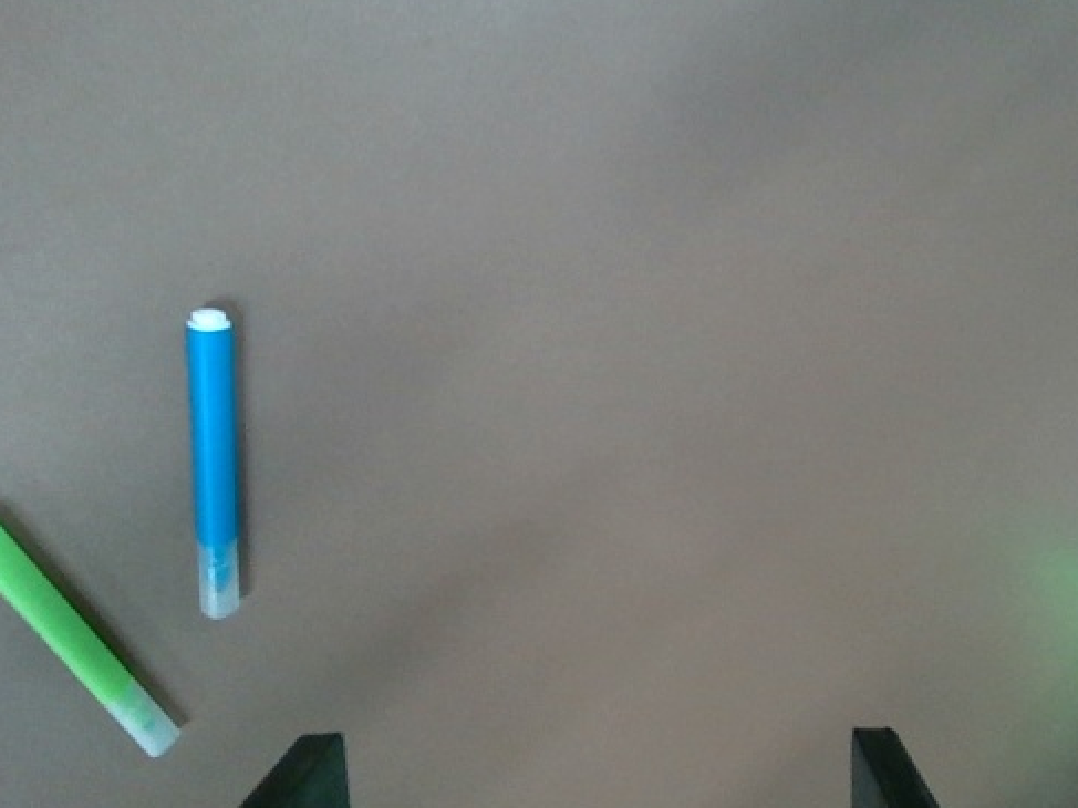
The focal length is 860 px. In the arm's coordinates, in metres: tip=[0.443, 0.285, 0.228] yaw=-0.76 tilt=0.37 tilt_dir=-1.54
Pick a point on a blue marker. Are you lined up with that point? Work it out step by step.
Blue marker: pixel (211, 330)
Going straight down, the gripper lands at: (480, 381)
Gap right in the image: about -0.097 m
Gap up in the image: about 0.036 m
Image right, in the arm's axes = (cos(yaw), sin(yaw)) = (cos(-0.76), sin(-0.76)) = (0.725, -0.689)
Image up, in the arm's axes = (-sin(yaw), cos(yaw)) = (0.689, 0.725)
Move = gap right * image right + gap up * image up = -0.097 * (0.725, -0.689) + 0.036 * (0.689, 0.725) = (-0.046, 0.093) m
Goal = tip + move = (0.443, 0.285) + (-0.046, 0.093) = (0.397, 0.378) m
Distance to move = sqrt((-0.046)^2 + 0.093^2) = 0.104 m
Lined up (within 0.02 m)? 0.104 >= 0.02, so no
